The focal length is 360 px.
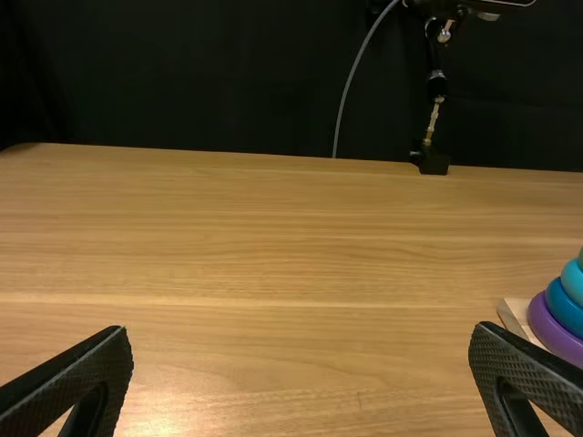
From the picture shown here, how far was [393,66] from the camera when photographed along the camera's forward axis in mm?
648

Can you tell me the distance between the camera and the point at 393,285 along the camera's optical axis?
1.119ft

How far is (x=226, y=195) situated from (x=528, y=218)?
0.41 m

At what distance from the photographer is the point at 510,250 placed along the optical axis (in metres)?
0.41

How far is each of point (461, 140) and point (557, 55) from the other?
0.22 meters

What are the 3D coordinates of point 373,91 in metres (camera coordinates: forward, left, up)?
(0.671, -0.148, 0.237)

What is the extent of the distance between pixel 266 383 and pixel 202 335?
0.06 metres

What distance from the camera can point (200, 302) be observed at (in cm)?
30.2

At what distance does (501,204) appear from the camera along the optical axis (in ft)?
1.68

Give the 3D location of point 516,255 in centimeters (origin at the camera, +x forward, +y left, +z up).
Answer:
(40.2, -25.3, -4.4)

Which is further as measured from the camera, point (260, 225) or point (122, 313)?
point (260, 225)

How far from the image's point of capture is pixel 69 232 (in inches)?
14.67

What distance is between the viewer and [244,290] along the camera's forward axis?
319 millimetres

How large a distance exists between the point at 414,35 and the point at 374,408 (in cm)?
61.3

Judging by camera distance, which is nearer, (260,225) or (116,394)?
(116,394)

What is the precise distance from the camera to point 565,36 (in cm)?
63.9

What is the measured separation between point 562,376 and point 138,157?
0.58 meters

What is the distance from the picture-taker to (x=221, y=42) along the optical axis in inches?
24.61

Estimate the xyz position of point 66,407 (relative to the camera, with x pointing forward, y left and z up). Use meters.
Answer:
(0.060, 0.039, -0.033)

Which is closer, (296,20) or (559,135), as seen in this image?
(296,20)

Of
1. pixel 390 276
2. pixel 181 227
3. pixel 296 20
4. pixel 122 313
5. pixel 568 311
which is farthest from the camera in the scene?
pixel 296 20

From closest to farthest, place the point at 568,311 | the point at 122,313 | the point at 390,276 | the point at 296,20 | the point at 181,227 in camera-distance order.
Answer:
the point at 568,311 → the point at 122,313 → the point at 390,276 → the point at 181,227 → the point at 296,20

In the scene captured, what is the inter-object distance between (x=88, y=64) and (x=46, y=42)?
0.07m
